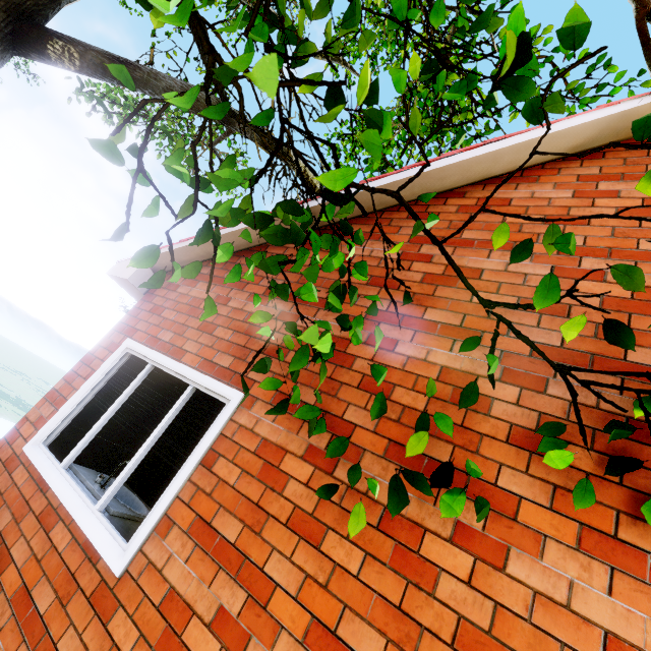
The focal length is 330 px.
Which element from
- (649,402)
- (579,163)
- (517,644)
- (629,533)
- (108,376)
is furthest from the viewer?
(108,376)

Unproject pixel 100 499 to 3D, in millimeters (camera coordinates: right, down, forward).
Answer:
(-1783, 1381, 2576)

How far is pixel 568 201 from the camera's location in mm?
2893

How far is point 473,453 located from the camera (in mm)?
1913

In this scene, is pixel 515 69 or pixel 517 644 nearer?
pixel 515 69

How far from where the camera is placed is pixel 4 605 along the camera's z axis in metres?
2.28

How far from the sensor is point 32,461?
3.05 metres

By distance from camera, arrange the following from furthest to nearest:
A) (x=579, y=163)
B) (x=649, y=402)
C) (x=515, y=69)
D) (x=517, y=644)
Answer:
1. (x=579, y=163)
2. (x=649, y=402)
3. (x=517, y=644)
4. (x=515, y=69)

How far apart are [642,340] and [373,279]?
192cm

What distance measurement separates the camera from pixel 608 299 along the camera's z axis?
2.22m

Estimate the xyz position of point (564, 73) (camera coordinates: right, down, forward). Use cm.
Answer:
(91, -96, 125)

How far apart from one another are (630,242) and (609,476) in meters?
1.80

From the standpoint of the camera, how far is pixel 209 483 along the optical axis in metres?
2.35

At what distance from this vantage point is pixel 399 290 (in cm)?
290

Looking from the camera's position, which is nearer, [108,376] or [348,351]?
[348,351]

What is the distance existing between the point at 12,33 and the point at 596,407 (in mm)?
6195

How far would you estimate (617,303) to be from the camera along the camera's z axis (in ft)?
7.15

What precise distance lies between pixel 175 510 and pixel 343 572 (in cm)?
128

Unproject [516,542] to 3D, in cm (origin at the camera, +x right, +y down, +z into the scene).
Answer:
(94, 107, 161)

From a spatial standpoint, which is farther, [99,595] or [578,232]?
[578,232]

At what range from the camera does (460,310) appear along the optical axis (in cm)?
255

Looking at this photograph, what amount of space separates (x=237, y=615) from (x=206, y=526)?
1.78 ft

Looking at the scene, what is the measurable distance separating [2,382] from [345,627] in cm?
4223
